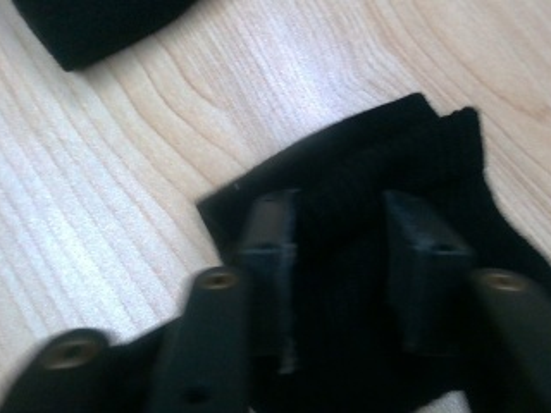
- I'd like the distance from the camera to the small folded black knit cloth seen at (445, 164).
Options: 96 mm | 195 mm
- 96 mm
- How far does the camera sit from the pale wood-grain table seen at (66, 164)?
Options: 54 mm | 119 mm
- 119 mm
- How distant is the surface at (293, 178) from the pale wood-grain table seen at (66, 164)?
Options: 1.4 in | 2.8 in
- 2.8 in
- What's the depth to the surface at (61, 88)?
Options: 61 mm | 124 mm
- 124 mm
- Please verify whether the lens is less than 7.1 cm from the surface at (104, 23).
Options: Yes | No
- No
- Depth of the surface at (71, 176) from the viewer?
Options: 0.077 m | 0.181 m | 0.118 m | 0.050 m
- 0.118 m
